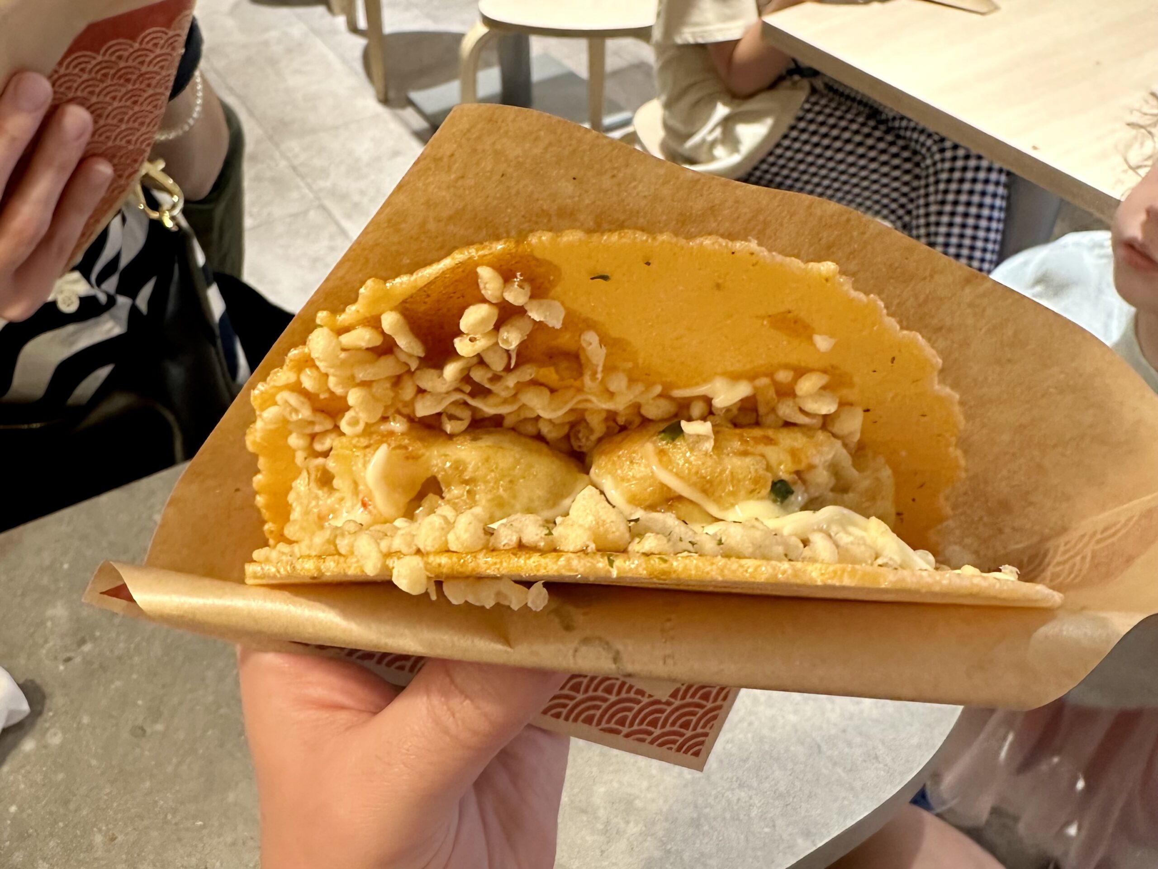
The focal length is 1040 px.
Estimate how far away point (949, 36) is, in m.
0.575
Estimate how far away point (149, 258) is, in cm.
43.3
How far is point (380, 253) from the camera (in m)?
0.242
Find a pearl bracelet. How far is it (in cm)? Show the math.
Pixel: (191, 117)
Endpoints: (170, 140), (204, 80)
Size in pixels = √((204 - 170)² + (140 - 80)²) = 69 px
Actual size ≈ 3.2 cm
Depth = focal length · actual size / size in pixels = 1040 · 3.2 / 69 = 48.2 cm
